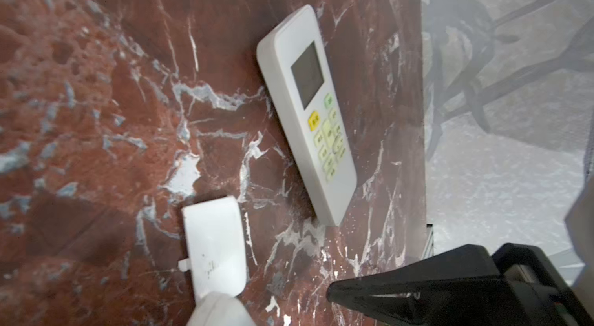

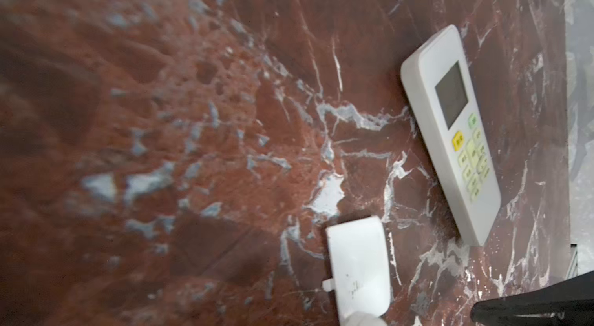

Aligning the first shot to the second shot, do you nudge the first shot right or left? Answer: Right
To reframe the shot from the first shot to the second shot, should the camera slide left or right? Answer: Left
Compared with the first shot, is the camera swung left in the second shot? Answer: Yes
